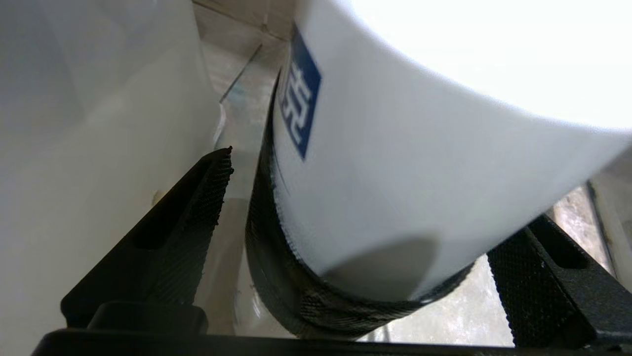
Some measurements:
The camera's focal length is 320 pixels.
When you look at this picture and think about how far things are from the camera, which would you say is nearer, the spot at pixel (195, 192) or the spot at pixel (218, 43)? The spot at pixel (195, 192) is nearer the lens.
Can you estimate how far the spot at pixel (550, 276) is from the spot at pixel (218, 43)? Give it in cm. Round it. Best guess: 42cm.
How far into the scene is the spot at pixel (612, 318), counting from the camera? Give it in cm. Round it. It's roughly 7cm from the lens.
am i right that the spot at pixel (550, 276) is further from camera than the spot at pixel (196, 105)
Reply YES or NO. NO
